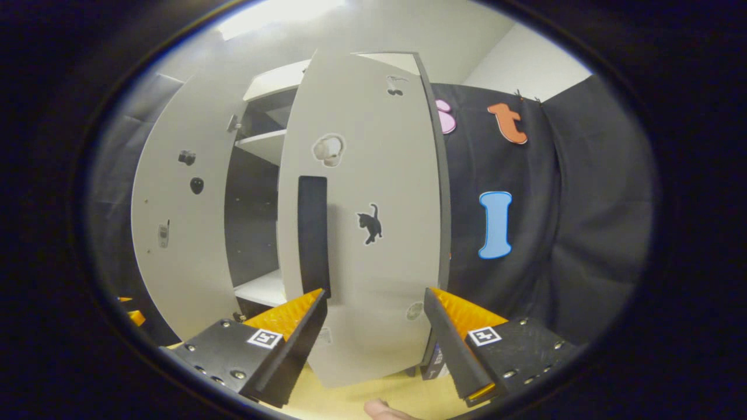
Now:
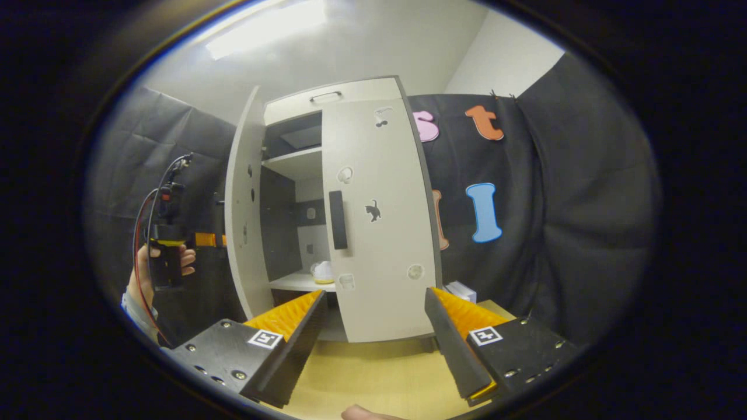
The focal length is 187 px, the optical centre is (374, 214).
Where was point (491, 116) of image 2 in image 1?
[515, 117]
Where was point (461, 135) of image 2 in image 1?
[481, 133]
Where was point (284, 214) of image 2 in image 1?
[259, 206]
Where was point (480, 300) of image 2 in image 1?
hidden
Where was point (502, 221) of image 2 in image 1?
[513, 237]
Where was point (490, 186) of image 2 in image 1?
[506, 196]
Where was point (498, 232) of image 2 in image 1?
[507, 249]
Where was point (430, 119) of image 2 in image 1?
[447, 110]
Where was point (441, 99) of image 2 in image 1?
[461, 90]
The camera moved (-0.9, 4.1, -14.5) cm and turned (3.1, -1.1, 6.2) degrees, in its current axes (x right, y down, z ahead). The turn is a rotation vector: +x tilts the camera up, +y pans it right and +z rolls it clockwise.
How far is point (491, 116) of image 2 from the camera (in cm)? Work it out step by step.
Match in image 1: (515, 117)
Lens distortion: too large to triangulate
Depth by eye ≈ 79.4 cm
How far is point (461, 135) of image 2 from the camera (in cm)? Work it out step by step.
Match in image 1: (481, 133)
Lens distortion: too large to triangulate
Depth by eye ≈ 83.4 cm
